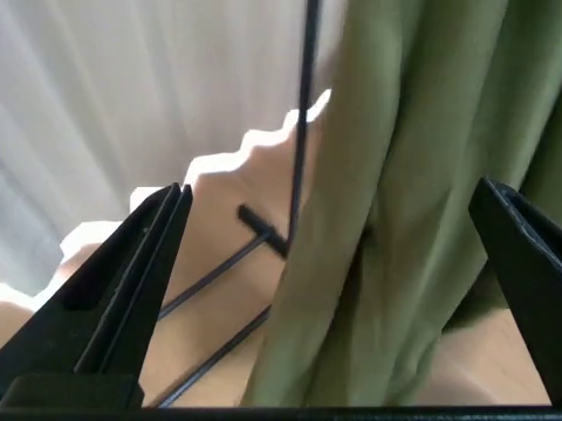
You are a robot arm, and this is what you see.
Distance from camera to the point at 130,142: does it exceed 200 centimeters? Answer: No
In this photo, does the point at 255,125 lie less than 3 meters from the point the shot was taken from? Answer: Yes
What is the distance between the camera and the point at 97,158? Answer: 0.86 meters, roughly.
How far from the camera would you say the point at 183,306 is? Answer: It's about 0.91 meters away.
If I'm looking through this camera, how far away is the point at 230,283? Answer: It's 0.95 meters away.
